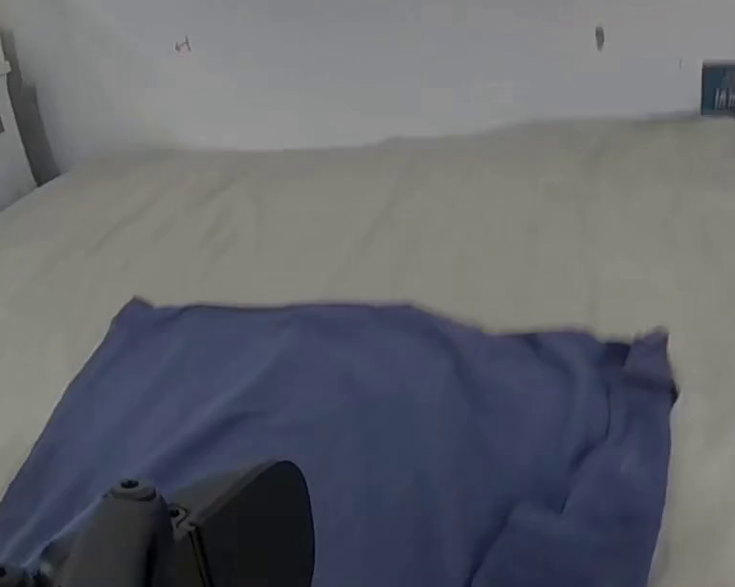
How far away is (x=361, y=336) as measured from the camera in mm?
546

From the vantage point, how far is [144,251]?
0.851m

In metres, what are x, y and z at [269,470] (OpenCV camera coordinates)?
(-0.021, 0.035, 0.106)

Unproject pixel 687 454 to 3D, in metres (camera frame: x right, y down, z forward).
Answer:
(0.231, 0.132, 0.353)

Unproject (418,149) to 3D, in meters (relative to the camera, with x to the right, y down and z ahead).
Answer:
(0.094, -0.278, 1.033)

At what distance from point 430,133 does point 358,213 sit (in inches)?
17.20

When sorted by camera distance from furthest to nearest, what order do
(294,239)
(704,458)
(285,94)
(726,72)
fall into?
1. (285,94)
2. (726,72)
3. (294,239)
4. (704,458)

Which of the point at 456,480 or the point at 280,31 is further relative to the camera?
the point at 280,31

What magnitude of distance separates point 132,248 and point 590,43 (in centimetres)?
94.7

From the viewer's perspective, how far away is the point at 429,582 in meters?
0.334

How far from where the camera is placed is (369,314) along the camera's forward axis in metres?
0.573

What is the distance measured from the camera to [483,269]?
625 millimetres

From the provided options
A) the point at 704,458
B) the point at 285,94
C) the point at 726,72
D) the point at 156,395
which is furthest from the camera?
the point at 285,94

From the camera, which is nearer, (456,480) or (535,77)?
(456,480)

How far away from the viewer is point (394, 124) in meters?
1.183

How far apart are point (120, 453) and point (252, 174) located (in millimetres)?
709

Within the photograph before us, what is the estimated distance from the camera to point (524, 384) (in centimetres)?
43.3

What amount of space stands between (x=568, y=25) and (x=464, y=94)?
0.879 feet

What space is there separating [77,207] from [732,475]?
4.047 feet

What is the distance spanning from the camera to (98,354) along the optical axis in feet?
2.077

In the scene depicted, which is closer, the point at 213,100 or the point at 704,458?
the point at 704,458

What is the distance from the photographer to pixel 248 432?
489 mm

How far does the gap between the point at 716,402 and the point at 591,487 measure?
140 millimetres
